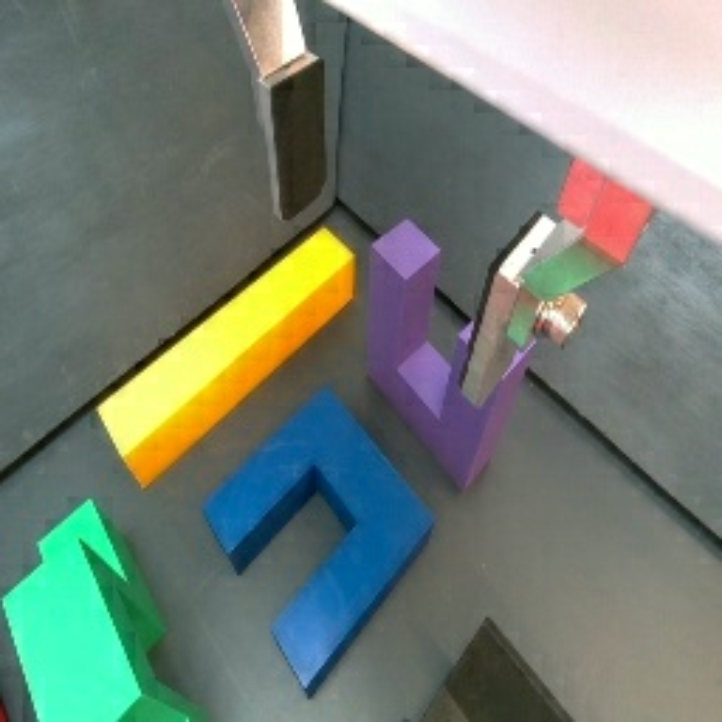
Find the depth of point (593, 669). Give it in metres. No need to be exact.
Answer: 0.25 m.
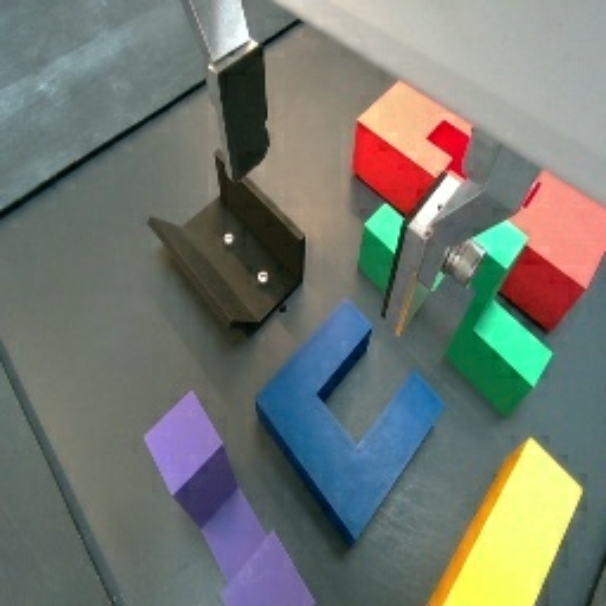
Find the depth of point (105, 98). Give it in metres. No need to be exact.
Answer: 0.43 m.
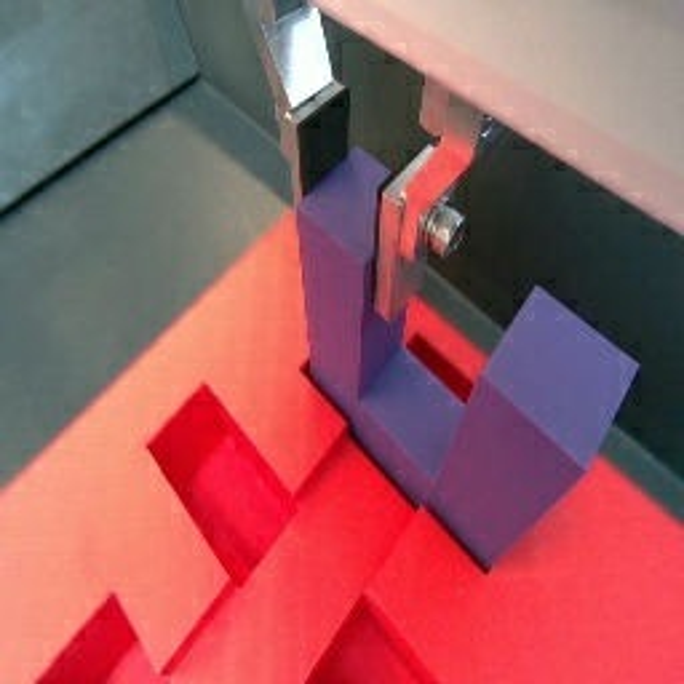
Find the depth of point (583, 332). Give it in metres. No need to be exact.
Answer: 0.12 m.
